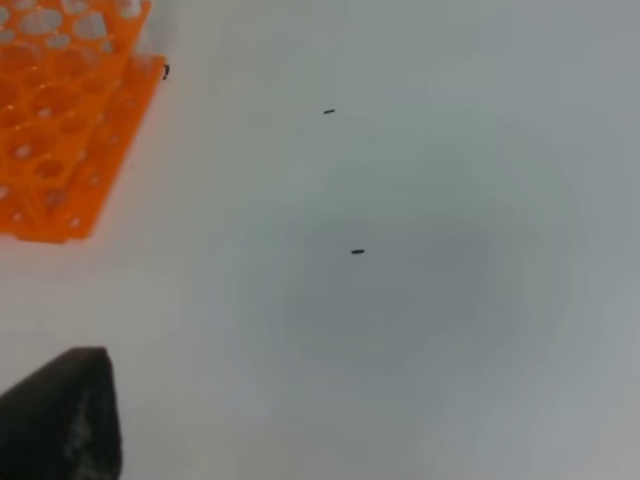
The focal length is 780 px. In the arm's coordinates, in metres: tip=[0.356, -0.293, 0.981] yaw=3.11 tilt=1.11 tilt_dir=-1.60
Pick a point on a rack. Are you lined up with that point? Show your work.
Rack: pixel (42, 135)
Going straight down, the gripper lands: below the image
Error right in the image ≈ -0.202 m
Error up in the image ≈ 0.274 m
Image right, in the arm's axes = (cos(yaw), sin(yaw)) = (cos(3.11), sin(3.11)) = (-1.000, 0.032)
Image up, in the arm's axes = (-sin(yaw), cos(yaw)) = (-0.032, -1.000)
Move = error right × image right + error up × image up = -0.202 × (-1.000, 0.032) + 0.274 × (-0.032, -1.000) = (0.193, -0.280) m
New position = tip + move = (0.356, -0.293) + (0.193, -0.280) = (0.549, -0.573) m
Distance to move = √(0.193² + (-0.280)²) = 0.340 m
Lined up (within 0.02 m)? 0.340 ≥ 0.02, so no
